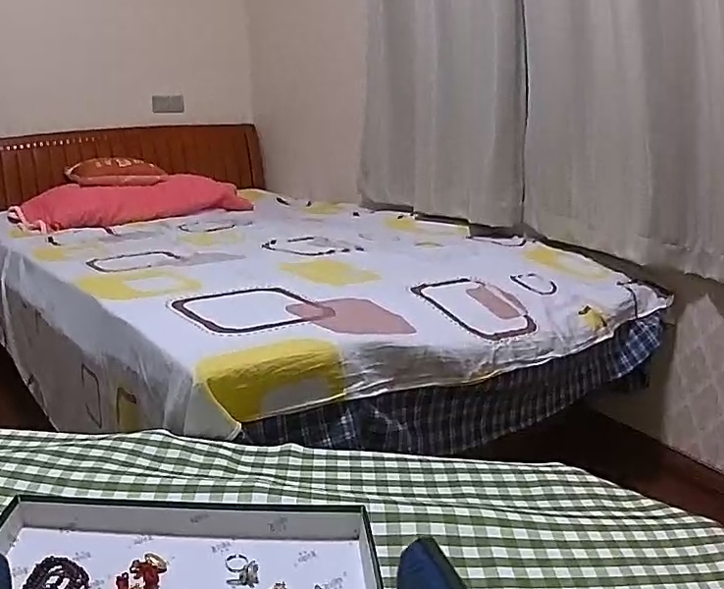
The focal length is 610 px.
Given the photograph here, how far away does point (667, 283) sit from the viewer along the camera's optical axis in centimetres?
163.9

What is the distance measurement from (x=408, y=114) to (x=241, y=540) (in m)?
2.02

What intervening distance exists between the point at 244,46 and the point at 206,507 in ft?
9.85

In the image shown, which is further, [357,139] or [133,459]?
[357,139]

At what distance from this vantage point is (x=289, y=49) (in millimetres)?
2821

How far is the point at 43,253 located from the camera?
5.078 ft

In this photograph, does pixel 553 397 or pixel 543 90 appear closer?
pixel 553 397

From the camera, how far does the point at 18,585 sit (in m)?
0.39

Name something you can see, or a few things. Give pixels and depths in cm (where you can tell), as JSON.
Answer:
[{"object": "ring", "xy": [242, 570]}, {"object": "dark bead bracelet", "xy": [54, 582]}, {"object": "red charm", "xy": [144, 575], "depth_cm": 43.5}]

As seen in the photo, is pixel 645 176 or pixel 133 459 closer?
pixel 133 459

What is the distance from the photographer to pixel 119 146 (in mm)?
2620

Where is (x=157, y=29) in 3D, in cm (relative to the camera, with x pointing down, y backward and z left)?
(-136.2, -269.7, 92.5)

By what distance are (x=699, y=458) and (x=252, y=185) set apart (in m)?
2.45

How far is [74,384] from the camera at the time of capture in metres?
1.11

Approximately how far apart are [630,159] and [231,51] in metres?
2.18

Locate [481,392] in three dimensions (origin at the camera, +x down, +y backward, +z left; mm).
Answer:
(170, -1087, -223)

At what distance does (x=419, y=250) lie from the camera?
1.68 metres

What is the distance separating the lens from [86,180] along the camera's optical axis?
7.348 feet
